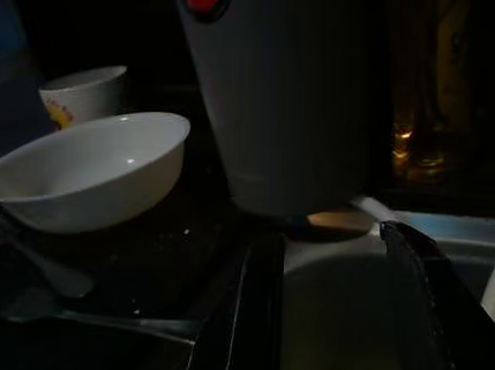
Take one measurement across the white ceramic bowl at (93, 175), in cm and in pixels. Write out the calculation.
True span ≈ 12.2 cm
Edges: (3, 203), (182, 148)
Span in pixels = √((182 - 3)² + (203 - 148)²) = 187 px
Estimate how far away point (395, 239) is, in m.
0.104
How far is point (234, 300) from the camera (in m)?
0.081
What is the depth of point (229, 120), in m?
0.305
